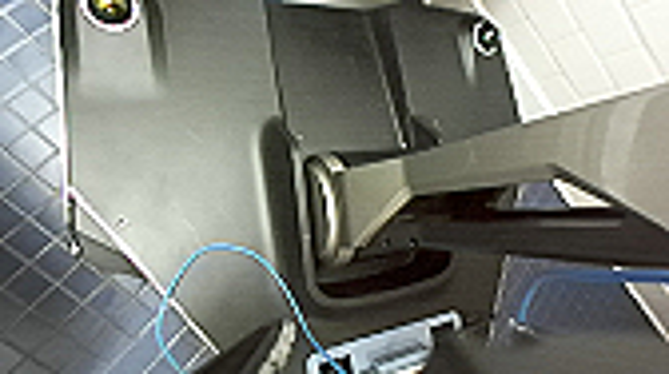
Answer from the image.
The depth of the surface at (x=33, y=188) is 57.3 centimetres.
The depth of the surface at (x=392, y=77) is 52.9 centimetres.
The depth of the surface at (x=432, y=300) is 46.7 centimetres.
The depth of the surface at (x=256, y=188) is 40.2 centimetres.
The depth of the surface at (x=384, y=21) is 53.3 centimetres.
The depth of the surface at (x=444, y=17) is 55.6 centimetres.
